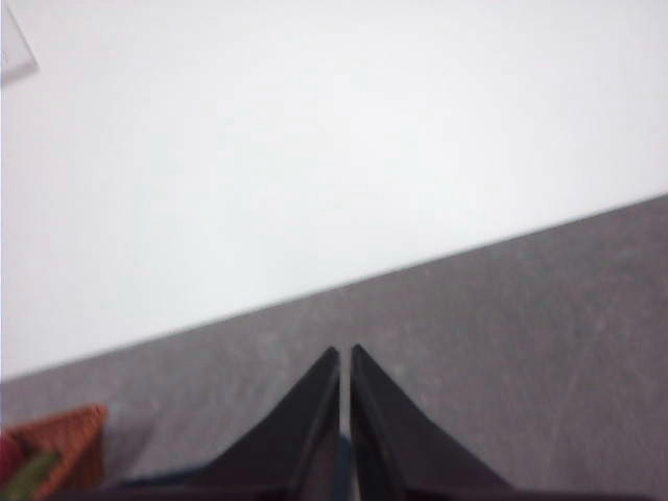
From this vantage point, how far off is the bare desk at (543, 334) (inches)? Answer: 19.5
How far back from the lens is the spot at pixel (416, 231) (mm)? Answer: 756
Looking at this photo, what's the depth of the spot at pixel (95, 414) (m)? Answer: 0.511
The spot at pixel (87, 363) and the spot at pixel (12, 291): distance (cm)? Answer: 18.3
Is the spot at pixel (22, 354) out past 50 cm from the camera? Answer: yes
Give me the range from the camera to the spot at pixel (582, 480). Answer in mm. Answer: 330
